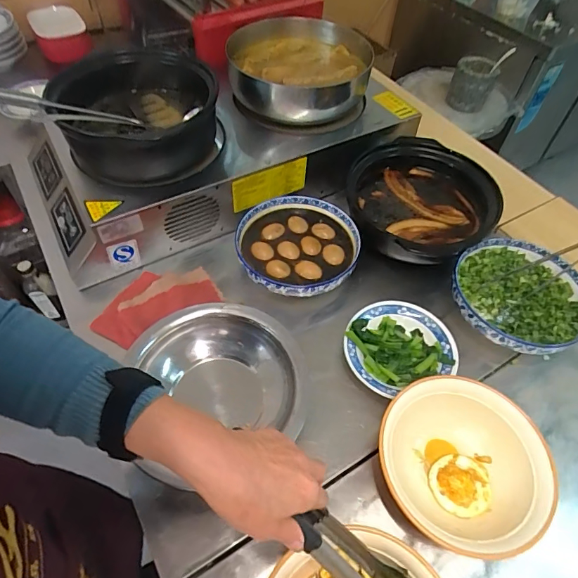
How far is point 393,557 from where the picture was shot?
45.5 centimetres

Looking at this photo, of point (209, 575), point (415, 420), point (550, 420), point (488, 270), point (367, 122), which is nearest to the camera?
point (209, 575)

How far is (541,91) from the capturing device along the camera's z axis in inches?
58.53

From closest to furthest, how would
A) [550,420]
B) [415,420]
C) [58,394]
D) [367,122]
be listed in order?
[58,394] → [415,420] → [550,420] → [367,122]

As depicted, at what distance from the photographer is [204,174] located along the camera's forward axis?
761 mm

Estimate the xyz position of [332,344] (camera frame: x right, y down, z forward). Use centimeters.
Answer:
(7.2, 9.1, 69.5)

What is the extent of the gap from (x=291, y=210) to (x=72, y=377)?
55.7 centimetres

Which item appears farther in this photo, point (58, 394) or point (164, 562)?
point (164, 562)

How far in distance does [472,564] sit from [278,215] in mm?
615

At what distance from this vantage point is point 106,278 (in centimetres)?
73.7

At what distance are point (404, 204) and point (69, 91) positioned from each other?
661 mm

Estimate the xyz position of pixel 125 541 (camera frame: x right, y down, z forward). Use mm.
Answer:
(-272, 420, 702)

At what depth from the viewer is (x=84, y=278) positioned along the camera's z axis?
0.716 m

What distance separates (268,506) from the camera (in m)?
0.331

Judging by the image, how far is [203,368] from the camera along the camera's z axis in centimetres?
66.0

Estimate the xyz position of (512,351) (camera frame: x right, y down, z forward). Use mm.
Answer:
(363, 102, 684)

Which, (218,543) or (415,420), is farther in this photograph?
(415,420)

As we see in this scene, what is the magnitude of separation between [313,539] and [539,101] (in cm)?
172.8

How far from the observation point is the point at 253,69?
2.938 feet

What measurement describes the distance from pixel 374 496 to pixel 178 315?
15.29 inches

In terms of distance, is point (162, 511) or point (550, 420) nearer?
point (162, 511)

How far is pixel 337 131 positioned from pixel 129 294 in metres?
0.496

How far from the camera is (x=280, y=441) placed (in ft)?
1.253
